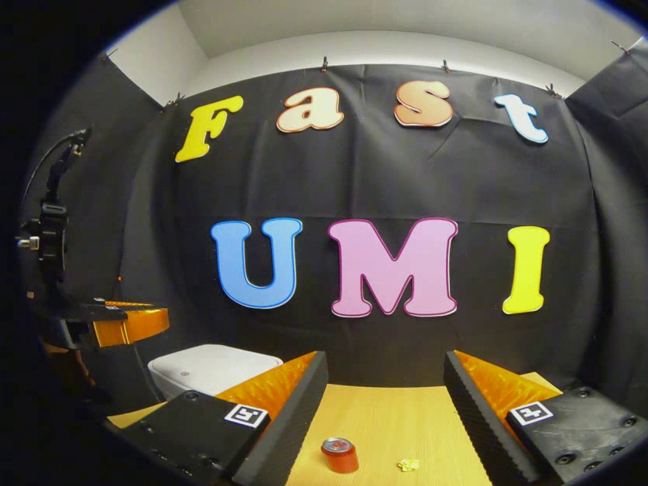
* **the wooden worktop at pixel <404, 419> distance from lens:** 48.4 cm
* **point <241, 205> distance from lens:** 75.6 cm
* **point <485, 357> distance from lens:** 56.8 cm
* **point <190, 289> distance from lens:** 77.4 cm
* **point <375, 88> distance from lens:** 70.0 cm
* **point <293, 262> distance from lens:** 70.8 cm
